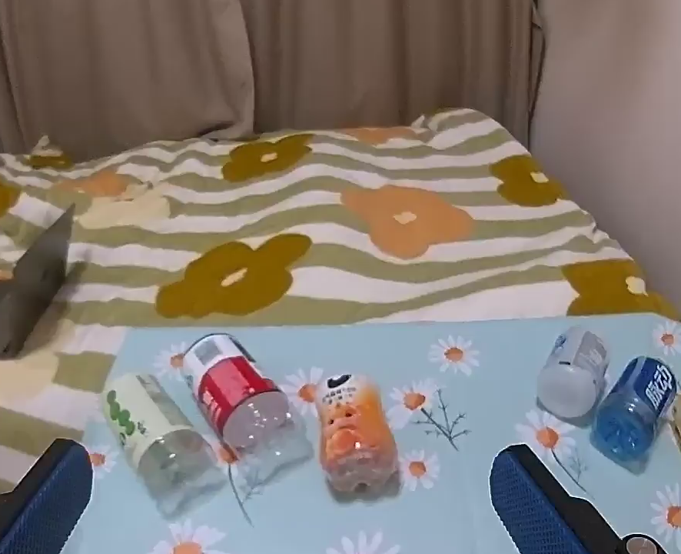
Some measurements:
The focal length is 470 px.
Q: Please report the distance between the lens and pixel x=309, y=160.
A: 1186 mm
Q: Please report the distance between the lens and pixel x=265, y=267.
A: 875 mm
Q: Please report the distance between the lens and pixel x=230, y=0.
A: 1183 mm
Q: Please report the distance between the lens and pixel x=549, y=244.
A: 898 mm
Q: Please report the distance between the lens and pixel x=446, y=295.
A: 744 mm
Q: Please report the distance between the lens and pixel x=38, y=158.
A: 1431 mm
